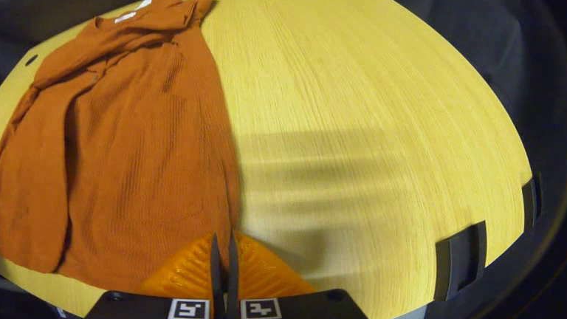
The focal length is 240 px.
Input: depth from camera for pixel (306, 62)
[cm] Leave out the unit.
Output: 26.5
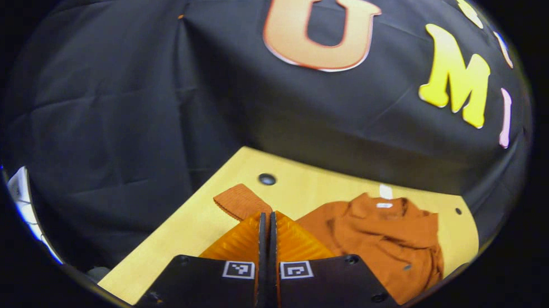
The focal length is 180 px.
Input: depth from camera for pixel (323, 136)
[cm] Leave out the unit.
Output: 52.9
